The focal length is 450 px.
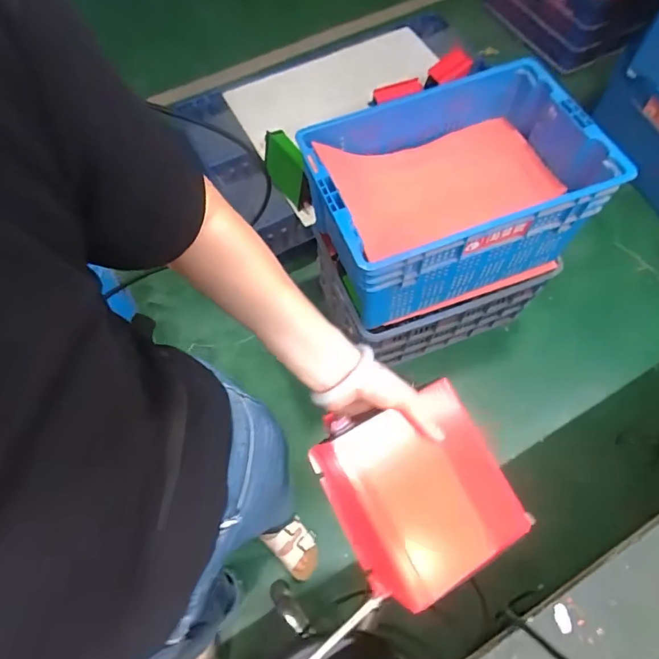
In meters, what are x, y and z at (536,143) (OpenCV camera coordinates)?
(0.476, -0.428, 1.022)

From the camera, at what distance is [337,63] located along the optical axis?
149.4 cm

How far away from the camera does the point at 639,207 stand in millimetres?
1293

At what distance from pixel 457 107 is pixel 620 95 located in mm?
835

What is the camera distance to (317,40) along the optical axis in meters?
1.778

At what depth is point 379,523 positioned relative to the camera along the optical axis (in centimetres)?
44.2

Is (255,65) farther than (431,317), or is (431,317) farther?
(255,65)

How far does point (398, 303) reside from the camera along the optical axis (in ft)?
3.317

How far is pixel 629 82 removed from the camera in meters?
1.418

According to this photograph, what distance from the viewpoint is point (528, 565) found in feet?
3.406

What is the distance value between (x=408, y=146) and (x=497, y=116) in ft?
0.686

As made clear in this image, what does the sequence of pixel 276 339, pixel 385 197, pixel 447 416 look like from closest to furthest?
pixel 276 339, pixel 447 416, pixel 385 197

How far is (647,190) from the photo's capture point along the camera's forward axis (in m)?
1.253

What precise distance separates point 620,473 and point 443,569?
2.938 ft

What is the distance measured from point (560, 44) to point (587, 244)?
2.549 ft

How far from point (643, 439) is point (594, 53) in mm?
1387

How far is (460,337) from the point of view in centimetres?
131.0

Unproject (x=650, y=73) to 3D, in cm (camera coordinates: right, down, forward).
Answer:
(97.7, -78.0, 135.6)

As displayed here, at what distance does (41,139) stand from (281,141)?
130.5cm

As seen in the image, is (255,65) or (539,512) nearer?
(539,512)

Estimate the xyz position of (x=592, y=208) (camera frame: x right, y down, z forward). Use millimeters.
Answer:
(517, -238, 876)

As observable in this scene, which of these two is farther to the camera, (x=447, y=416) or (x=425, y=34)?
(x=425, y=34)

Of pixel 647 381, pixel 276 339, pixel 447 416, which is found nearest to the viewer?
pixel 276 339
